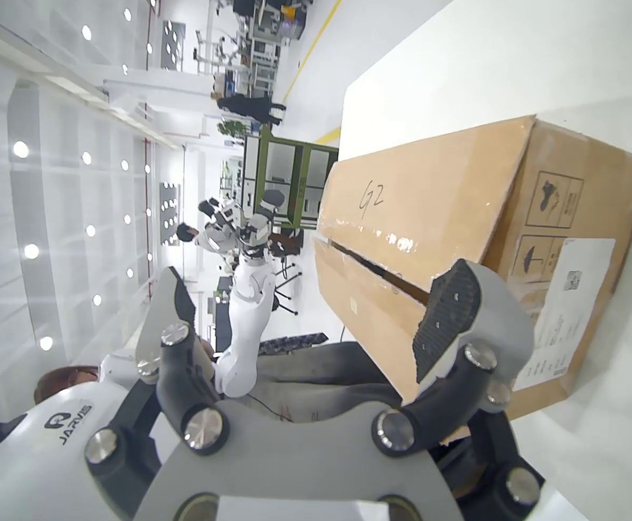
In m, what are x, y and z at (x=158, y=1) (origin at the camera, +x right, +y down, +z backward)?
(-3.300, -5.432, -4.698)

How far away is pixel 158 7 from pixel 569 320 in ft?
25.824

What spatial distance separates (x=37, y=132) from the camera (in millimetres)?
3631

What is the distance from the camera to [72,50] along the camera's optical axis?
3.544m

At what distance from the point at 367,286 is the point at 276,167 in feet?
5.928

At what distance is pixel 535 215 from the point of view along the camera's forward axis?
0.497ft

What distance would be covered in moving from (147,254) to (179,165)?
235.0 centimetres

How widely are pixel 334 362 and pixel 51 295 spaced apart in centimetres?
541.7

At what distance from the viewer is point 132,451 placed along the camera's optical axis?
6.1 centimetres

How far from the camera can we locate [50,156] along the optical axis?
3.881 meters

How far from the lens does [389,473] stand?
5.0 centimetres

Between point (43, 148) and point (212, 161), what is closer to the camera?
point (43, 148)

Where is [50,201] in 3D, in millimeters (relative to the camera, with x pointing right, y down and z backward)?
(-4536, -1000, -3940)

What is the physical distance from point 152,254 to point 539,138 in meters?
7.358

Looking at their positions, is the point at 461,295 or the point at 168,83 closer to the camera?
the point at 461,295

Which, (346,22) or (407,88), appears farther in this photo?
(346,22)

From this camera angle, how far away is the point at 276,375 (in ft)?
3.377

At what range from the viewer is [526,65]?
26.8 cm

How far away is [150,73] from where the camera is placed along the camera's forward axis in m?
4.414

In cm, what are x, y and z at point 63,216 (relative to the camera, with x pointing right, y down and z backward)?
(-450.2, -77.0, -417.9)

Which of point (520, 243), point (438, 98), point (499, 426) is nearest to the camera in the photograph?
point (499, 426)

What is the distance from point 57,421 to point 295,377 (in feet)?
2.665

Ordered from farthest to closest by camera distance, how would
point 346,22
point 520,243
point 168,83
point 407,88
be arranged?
point 168,83
point 346,22
point 407,88
point 520,243
